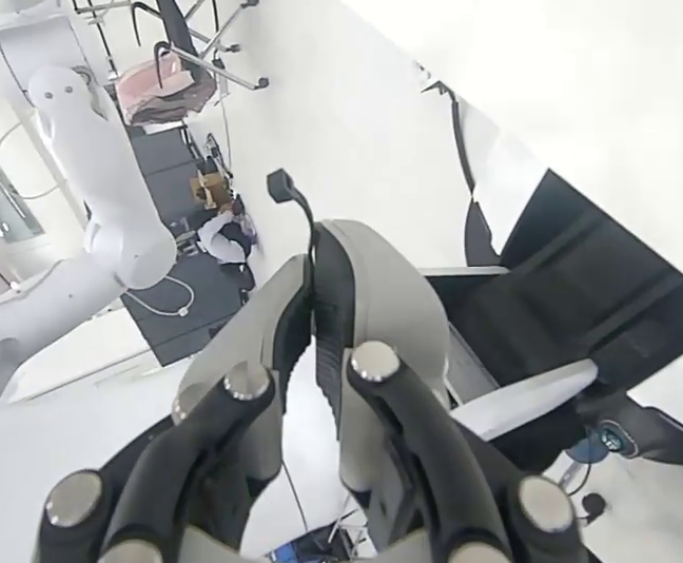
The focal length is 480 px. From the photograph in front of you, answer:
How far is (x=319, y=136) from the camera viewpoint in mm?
2331

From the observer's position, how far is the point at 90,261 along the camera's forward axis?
2.022 feet

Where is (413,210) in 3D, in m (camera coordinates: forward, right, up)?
(1.823, 0.270, 0.285)

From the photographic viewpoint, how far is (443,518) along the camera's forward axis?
0.07 metres

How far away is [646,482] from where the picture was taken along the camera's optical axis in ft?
4.43

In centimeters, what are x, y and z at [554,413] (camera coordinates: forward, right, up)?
(101.2, 43.2, -26.4)

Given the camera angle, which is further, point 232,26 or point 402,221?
point 232,26

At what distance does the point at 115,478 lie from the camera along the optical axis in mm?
76

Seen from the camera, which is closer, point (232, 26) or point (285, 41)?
point (285, 41)

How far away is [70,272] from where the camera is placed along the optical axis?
1.980ft

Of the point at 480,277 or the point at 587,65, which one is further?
the point at 480,277

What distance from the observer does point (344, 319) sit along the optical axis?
0.11 metres

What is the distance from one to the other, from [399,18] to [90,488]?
47.7cm

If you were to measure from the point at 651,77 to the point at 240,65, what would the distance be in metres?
3.15

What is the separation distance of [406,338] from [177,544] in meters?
0.06

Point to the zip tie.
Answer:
(280, 185)

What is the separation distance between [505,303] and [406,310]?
2.483ft

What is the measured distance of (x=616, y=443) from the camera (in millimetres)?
834
